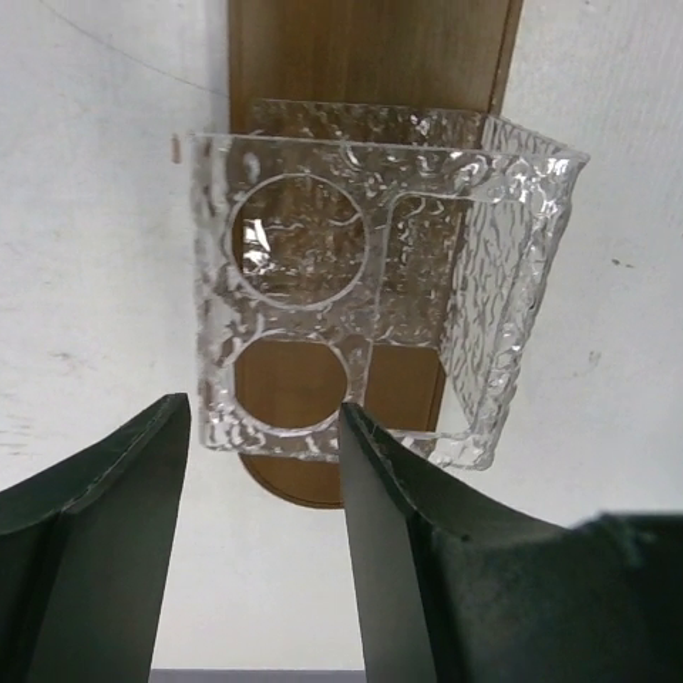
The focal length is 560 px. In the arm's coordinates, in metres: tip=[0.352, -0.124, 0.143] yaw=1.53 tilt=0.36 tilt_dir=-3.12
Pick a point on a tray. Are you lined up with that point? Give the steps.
Tray: pixel (369, 43)
Where the gripper would land: (278, 264)
Offset right in the image: about 0.032 m
Offset up in the image: about 0.084 m
Image right, in the arm's axes = (cos(yaw), sin(yaw)) = (cos(1.53), sin(1.53)) = (0.041, 0.999)
Image up, in the arm's axes = (-sin(yaw), cos(yaw)) = (-0.999, 0.041)
Move = offset right * image right + offset up * image up = 0.032 * (0.041, 0.999) + 0.084 * (-0.999, 0.041) = (-0.083, 0.035) m
Target = tip + move = (0.352, -0.124) + (-0.083, 0.035) = (0.269, -0.089) m
Distance to move = sqrt((-0.083)^2 + 0.035^2) = 0.090 m
Lined up (within 0.02 m)? 0.090 >= 0.02, so no
